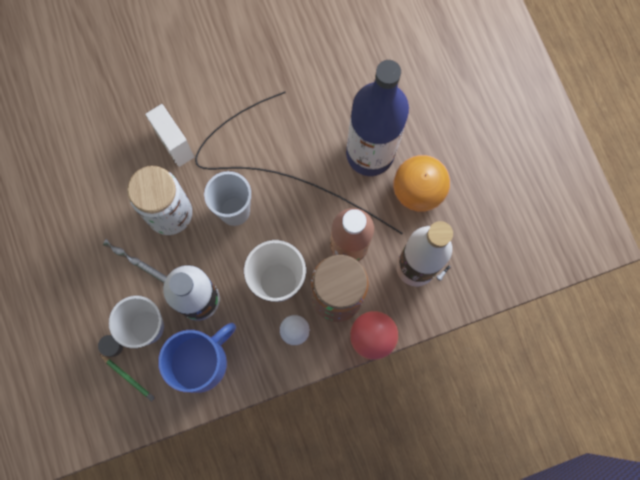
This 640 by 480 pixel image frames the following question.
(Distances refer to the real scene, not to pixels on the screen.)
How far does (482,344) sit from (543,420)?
0.221 m

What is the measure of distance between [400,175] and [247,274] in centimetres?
26.9

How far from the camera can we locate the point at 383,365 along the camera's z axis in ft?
5.986

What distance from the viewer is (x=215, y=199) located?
113.5cm

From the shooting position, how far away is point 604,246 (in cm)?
117.4

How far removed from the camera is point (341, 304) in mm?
1001

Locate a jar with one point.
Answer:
[338, 288]

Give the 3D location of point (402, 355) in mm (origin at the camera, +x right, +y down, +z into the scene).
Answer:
(195, 273, 1830)

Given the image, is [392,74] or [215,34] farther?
[215,34]

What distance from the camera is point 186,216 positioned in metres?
1.141

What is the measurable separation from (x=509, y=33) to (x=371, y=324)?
0.534 meters

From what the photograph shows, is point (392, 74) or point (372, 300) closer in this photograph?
point (392, 74)

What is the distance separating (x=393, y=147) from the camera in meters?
1.086

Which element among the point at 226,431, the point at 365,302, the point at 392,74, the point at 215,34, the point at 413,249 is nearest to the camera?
the point at 392,74

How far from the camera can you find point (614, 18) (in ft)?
6.614

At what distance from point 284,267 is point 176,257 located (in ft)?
0.538

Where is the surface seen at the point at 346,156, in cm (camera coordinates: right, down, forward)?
(4.1, -13.0, 120.1)

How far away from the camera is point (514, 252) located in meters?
1.171
